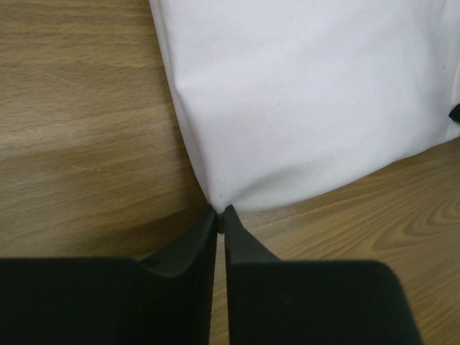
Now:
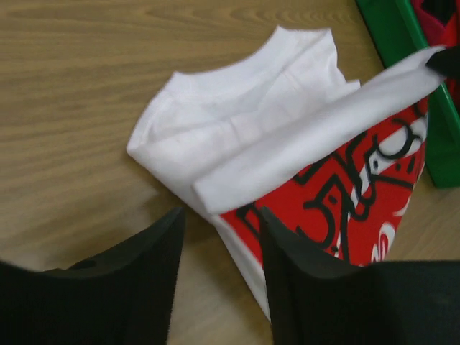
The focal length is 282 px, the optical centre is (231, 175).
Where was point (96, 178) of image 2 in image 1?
out of view
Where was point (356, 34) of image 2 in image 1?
out of view
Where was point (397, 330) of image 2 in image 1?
on the gripper
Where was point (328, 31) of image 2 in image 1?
out of view
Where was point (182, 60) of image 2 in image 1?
out of view
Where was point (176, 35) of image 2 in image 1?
out of view
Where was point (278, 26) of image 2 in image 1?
out of view
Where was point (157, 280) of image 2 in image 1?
on the gripper
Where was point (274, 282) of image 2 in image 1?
on the gripper
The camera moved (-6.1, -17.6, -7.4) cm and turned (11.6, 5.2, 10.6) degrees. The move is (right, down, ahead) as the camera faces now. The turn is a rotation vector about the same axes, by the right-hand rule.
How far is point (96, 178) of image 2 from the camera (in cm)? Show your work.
In image 1: out of view, so can't triangulate
Depth by eye ≈ 19.6 cm
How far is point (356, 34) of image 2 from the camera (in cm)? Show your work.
In image 1: out of view, so can't triangulate
Depth by eye ≈ 40.0 cm
